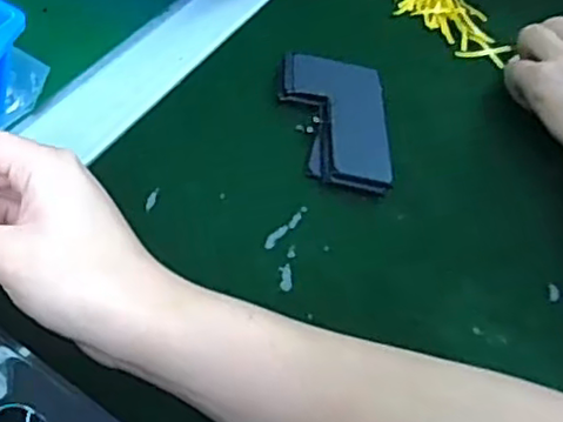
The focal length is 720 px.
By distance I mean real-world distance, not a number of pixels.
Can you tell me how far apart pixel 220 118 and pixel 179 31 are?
0.081m

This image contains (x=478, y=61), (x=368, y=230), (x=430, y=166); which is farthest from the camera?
(x=478, y=61)

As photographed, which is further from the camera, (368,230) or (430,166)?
(430,166)

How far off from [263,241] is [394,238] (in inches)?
2.76

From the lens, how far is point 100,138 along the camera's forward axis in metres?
0.392

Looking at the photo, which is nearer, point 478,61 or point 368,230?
point 368,230

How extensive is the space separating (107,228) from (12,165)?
1.87 inches

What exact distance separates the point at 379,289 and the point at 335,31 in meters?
0.196

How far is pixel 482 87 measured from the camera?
1.697 ft

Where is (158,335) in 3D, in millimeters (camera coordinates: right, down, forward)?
(-47, 46, 275)

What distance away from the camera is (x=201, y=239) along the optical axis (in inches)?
14.61

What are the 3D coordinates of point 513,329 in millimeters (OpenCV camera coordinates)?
(103, 53, 392)

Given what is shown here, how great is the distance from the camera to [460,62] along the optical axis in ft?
1.732

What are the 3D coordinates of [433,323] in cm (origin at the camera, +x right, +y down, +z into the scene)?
(6.7, 5.1, 38.5)

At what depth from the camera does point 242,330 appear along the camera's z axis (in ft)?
0.926

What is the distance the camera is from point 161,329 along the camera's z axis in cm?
27.5

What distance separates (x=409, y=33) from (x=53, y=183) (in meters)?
0.330

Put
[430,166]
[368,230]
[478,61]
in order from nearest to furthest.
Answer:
[368,230] → [430,166] → [478,61]

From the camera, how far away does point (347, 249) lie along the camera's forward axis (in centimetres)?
39.5

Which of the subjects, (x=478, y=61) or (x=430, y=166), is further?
(x=478, y=61)

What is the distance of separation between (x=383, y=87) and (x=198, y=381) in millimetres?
256

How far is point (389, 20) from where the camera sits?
0.534 m

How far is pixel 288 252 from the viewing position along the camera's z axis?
38.3 centimetres
